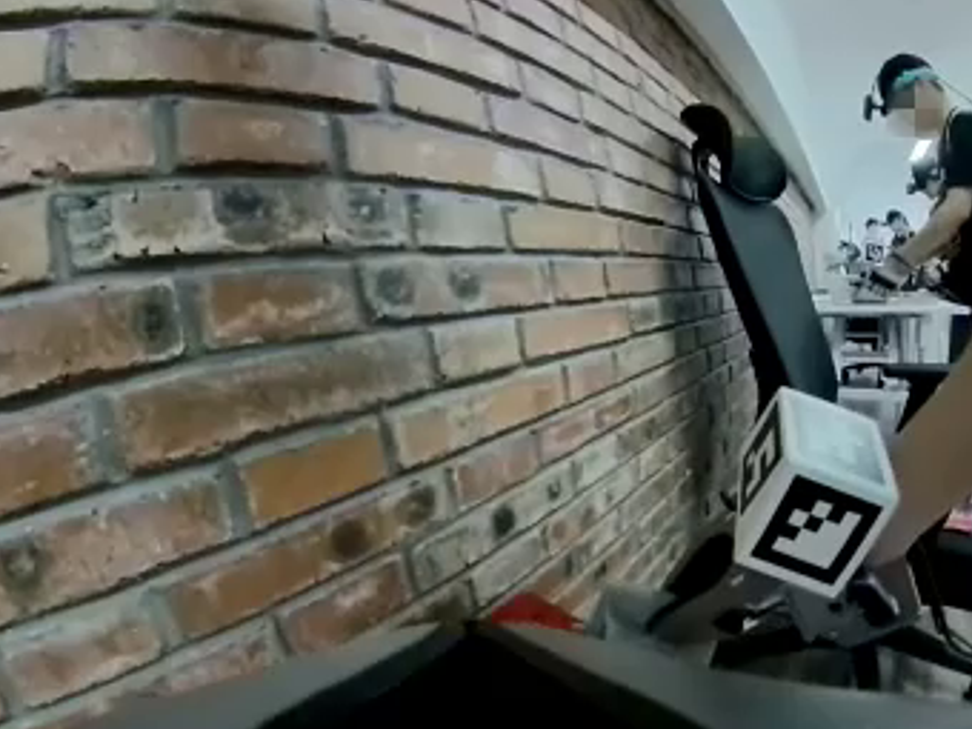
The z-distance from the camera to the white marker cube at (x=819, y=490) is 6.6 in.
